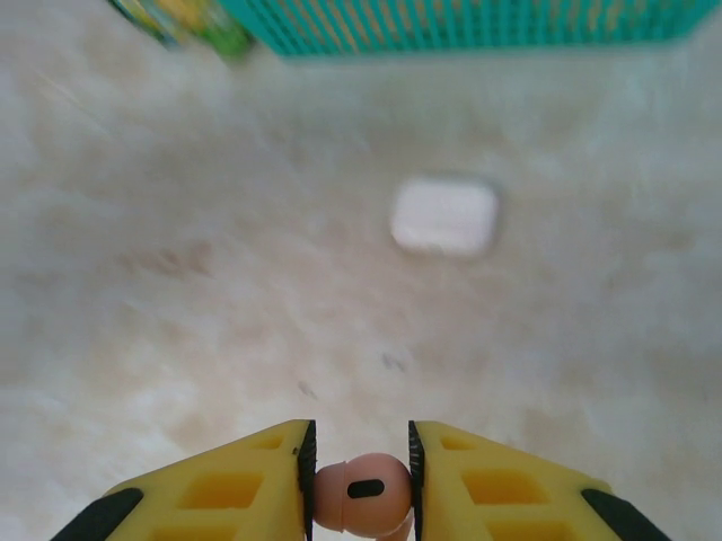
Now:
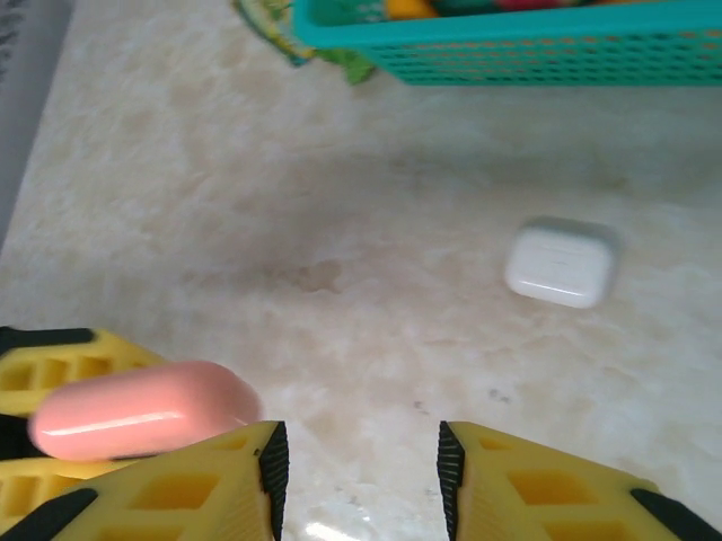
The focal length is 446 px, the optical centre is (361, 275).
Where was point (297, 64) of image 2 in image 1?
[168, 48]
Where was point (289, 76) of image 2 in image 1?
[160, 59]
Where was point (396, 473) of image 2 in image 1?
hidden
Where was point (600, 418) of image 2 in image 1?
[501, 370]
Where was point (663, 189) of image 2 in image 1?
[536, 139]
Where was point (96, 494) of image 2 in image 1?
on the gripper
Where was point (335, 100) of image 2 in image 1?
[209, 80]
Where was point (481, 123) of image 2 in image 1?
[359, 92]
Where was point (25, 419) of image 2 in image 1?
out of view
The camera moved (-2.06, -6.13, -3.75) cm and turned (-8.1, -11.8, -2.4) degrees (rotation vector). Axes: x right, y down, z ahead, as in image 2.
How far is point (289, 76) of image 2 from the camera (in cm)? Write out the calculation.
Same point in image 1: (160, 59)
Lens distortion: small
Corrected for the turn = (160, 59) rotated by (8.1, 11.8, 2.4) degrees = (261, -13)
Parallax in y = -13 - 76 = -89 px
Pixels from centre = -13 - 275 = -288 px
Depth = (focal length × move down - pixels from centre × move ahead) / parallax = (446 × (-6.13) - (-288) × (-3.75)) / (-89) = (-2733.98 - 1080) / (-89) = -3813.98 / (-89) = 42.9 cm
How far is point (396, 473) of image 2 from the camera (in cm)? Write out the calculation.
Same point in image 1: hidden, so can't triangulate
Estimated depth ≈ 30.1 cm
